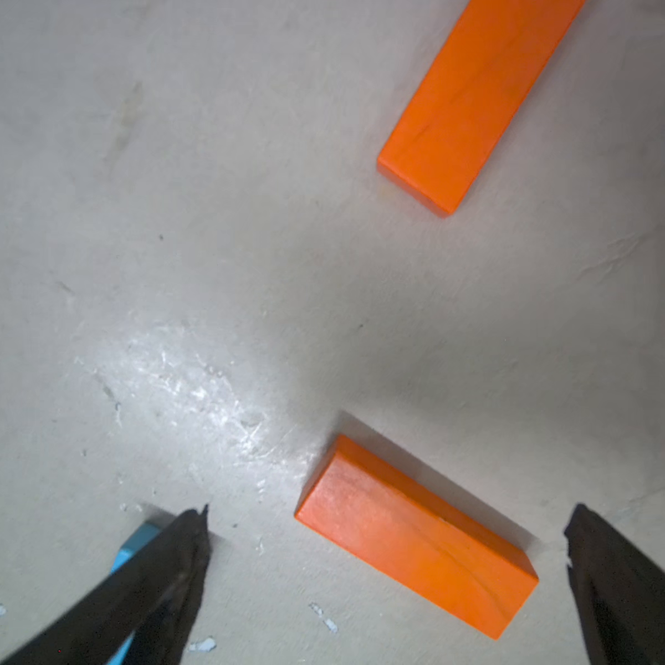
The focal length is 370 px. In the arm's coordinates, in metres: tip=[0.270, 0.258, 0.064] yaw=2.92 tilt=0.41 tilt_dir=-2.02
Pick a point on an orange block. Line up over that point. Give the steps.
Orange block: pixel (367, 506)
Spot straight below the gripper: (380, 478)
Error right in the image: about -0.005 m
Error up in the image: about -0.009 m
Image right, in the arm's axes = (cos(yaw), sin(yaw)) = (cos(2.92), sin(2.92)) = (-0.976, 0.220)
Image up, in the arm's axes = (-sin(yaw), cos(yaw)) = (-0.220, -0.976)
Move = error right * image right + error up * image up = -0.005 * (-0.976, 0.220) + (-0.009) * (-0.220, -0.976) = (0.007, 0.008) m
New position = tip + move = (0.270, 0.258) + (0.007, 0.008) = (0.277, 0.266) m
Distance to move = sqrt(0.007^2 + 0.008^2) = 0.011 m
Lined up before moving (within 0.02 m)? 0.011 < 0.02, so yes
